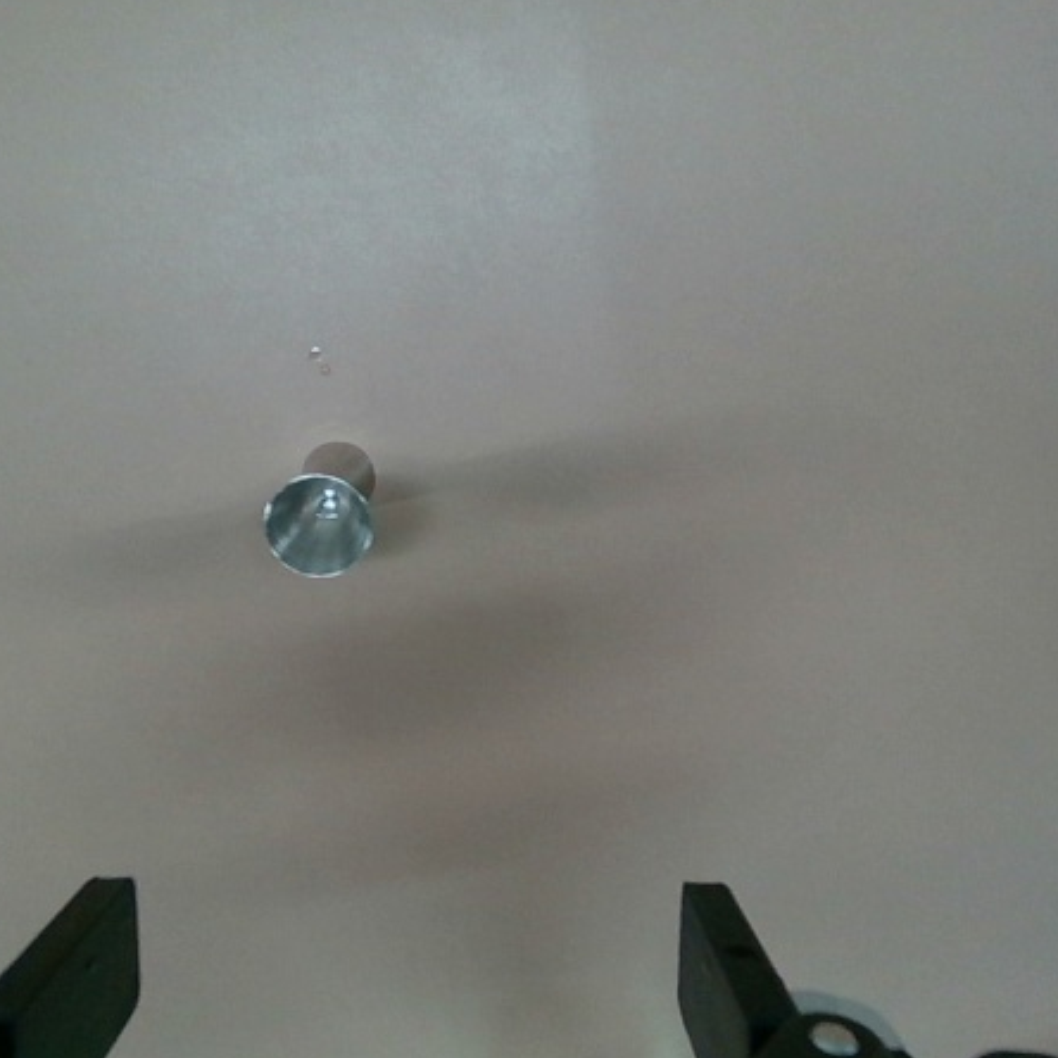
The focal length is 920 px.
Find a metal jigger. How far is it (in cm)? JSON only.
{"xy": [317, 521], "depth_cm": 41.6}
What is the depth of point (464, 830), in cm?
58.4
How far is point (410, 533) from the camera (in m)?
0.534
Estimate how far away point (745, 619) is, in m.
0.558
